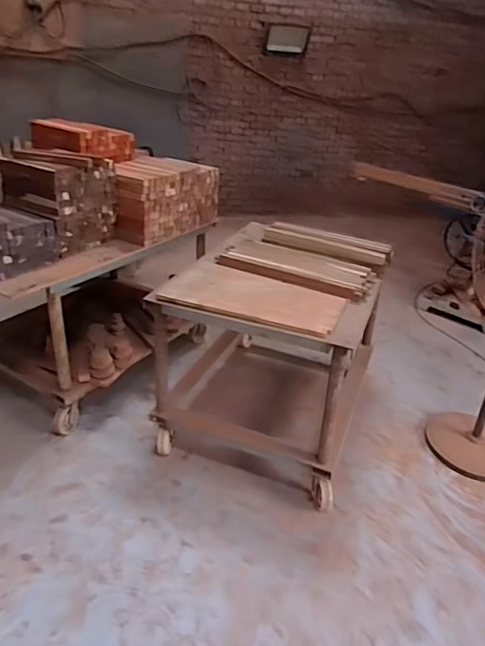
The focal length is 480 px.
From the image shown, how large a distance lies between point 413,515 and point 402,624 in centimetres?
40.9

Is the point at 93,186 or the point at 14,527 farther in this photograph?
the point at 93,186

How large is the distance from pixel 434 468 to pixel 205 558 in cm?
96.3

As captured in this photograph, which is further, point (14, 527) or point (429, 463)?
point (429, 463)

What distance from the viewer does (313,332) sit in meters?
1.51

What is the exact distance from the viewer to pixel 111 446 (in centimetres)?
200.9

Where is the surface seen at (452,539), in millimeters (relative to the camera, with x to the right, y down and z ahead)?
(730, 747, 1697)

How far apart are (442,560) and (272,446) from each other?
69.1cm

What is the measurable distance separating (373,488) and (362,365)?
0.53 m

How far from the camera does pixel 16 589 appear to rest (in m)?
1.50

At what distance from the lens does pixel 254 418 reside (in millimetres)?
2247

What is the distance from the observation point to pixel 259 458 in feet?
6.37

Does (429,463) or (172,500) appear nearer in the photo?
(172,500)

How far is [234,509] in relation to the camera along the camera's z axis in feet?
5.82

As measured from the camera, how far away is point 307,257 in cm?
193.2

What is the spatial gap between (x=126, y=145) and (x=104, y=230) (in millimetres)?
471

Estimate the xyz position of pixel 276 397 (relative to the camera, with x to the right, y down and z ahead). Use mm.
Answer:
(159, 339, 2249)

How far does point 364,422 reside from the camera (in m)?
1.97

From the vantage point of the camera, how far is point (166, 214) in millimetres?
2085

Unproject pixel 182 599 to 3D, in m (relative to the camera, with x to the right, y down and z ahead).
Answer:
(-0.178, 0.827, 1.500)

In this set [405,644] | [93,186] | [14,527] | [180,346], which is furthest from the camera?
[180,346]

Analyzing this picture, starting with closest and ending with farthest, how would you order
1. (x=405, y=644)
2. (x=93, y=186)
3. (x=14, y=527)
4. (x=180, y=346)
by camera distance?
(x=405, y=644) → (x=14, y=527) → (x=93, y=186) → (x=180, y=346)

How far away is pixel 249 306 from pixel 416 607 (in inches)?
40.77
